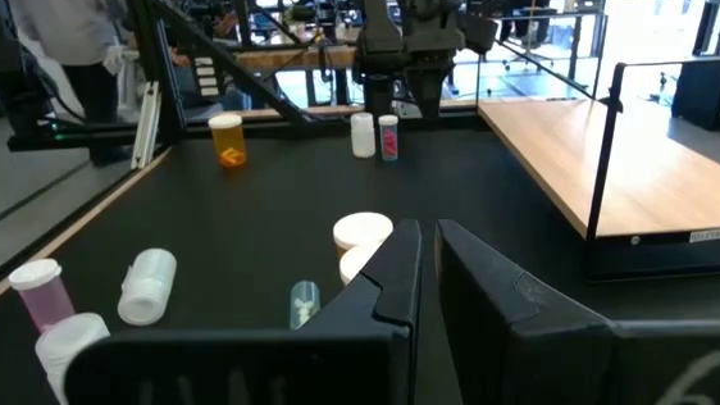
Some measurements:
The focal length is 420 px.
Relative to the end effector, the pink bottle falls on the left.
